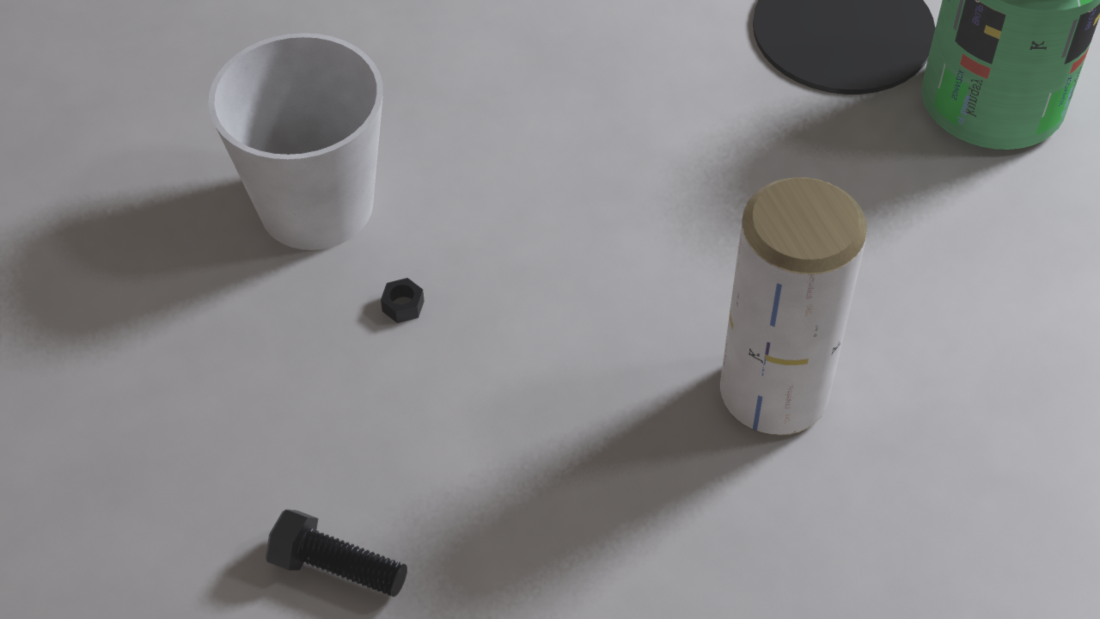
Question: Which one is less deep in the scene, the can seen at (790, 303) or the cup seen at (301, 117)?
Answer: The can.

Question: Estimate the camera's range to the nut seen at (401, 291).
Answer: Approximately 847 mm.

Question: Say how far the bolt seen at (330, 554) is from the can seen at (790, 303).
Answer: Roughly 232 mm in a straight line.

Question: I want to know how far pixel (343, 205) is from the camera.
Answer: It's about 843 mm away.

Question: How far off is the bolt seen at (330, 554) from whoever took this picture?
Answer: Estimated at 742 mm.

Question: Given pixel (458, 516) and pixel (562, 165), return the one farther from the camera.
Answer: Looks like pixel (562, 165).

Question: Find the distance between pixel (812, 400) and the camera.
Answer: Maybe 776 mm.

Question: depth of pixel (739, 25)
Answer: It's about 968 mm away.

